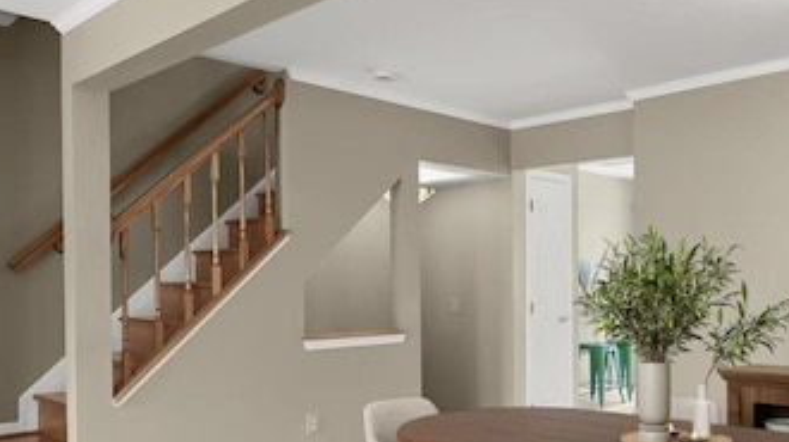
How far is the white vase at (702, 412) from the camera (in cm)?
259.0
